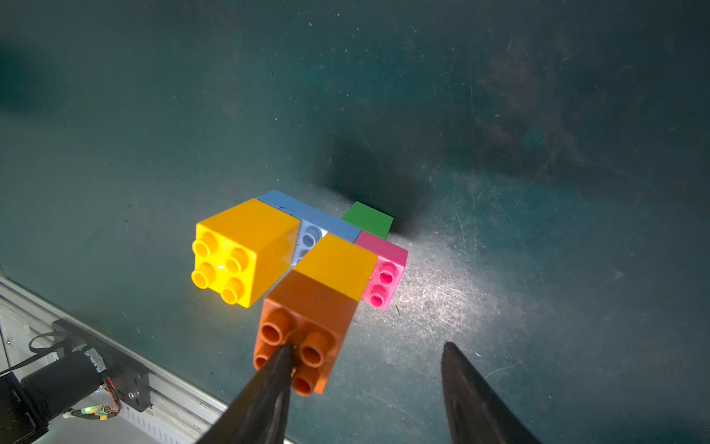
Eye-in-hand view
The distance from the camera to the green cube at pixel 369,218 comes out to 0.179 meters.
The distance from the camera to the yellow cube at pixel 238,249 comes out to 0.117 meters.
The distance from the camera to the pink cube at pixel 384,269 comes out to 0.140 meters.
The distance from the camera to the blue bar comes out to 0.155 meters.
The distance from the camera to the orange cube at pixel 307,308 comes out to 0.095 meters.
